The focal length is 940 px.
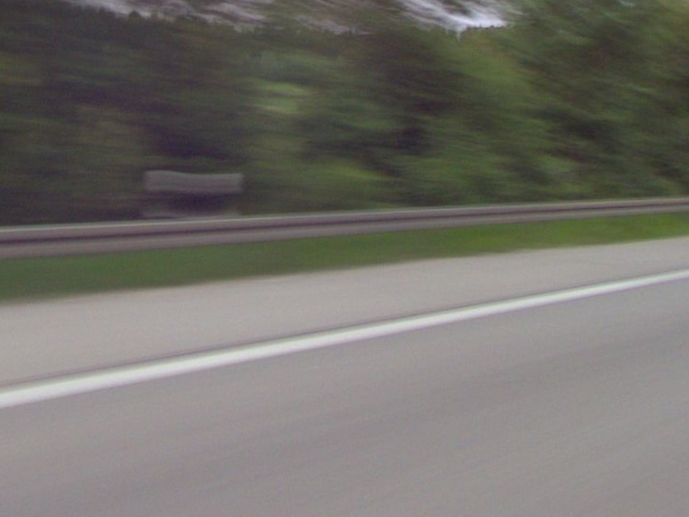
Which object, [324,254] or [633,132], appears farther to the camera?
[633,132]

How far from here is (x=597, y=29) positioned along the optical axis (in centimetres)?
3018

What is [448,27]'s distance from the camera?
25.1 m

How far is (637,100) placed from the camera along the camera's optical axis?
32571 mm

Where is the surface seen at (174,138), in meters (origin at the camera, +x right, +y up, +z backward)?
(-3.19, 2.16, -17.50)

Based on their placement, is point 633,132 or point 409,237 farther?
point 633,132

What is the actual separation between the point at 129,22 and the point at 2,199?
5526mm

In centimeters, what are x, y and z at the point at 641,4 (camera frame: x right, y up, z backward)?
(838, 716, -2930)

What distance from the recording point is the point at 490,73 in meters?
25.6

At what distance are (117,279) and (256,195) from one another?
8408 millimetres

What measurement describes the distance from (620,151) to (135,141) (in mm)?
19193

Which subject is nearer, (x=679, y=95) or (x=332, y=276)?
(x=332, y=276)

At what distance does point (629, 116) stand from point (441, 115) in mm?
10123

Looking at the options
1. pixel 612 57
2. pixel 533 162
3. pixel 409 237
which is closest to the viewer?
pixel 409 237

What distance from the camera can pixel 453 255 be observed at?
15899mm

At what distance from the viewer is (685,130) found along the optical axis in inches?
1436

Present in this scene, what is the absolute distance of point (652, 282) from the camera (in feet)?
42.8

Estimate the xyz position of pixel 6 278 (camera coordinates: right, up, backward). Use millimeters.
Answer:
(-3593, -240, -9648)

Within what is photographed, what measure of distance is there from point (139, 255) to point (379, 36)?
1727 centimetres

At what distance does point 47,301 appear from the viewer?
31.1 feet

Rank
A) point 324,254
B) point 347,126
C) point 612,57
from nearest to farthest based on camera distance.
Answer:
point 324,254 < point 347,126 < point 612,57

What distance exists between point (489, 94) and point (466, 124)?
48.6 inches

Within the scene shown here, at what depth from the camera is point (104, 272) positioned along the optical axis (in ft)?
36.0
